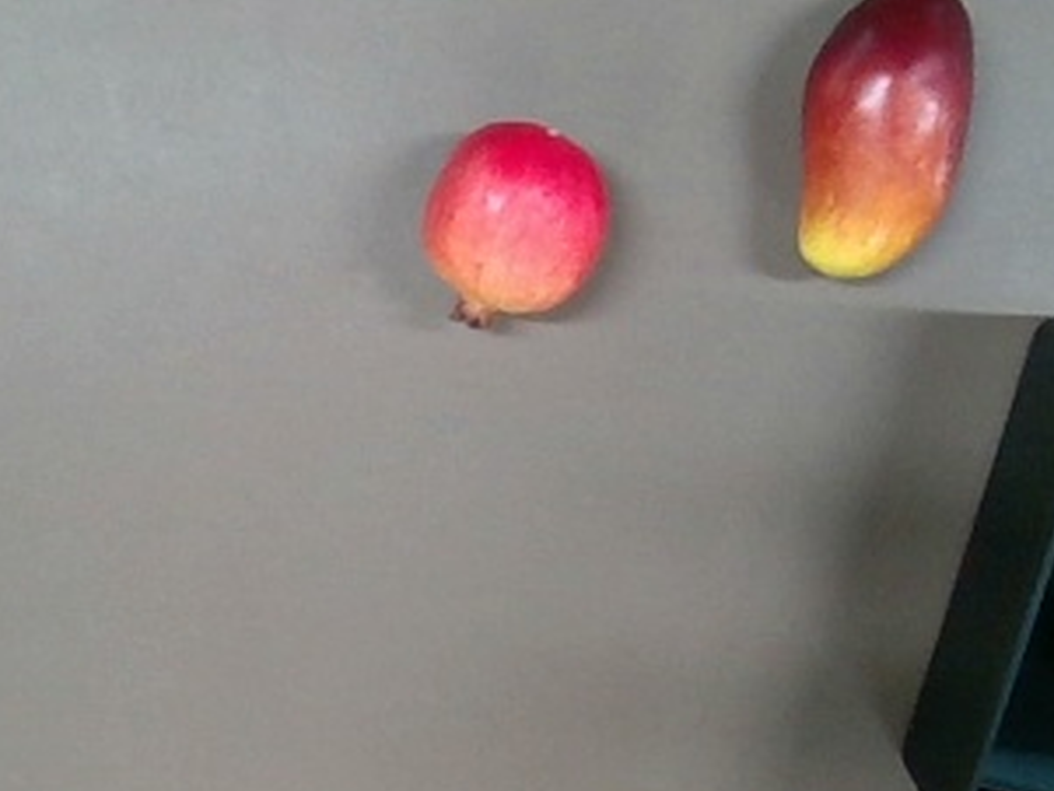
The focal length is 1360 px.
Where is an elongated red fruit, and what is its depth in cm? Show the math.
Pixel: (891, 71)
Opposite edges: (802, 123), (963, 128)
Size in the image = √((963 − 802)² + (128 − 123)²) = 161 px
Actual size ≈ 6.4 cm
Depth = focal length × actual size / size in the image = 1360 × 6.4 / 161 = 54.1 cm
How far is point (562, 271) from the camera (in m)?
0.559
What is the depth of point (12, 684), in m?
0.665
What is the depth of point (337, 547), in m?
0.644
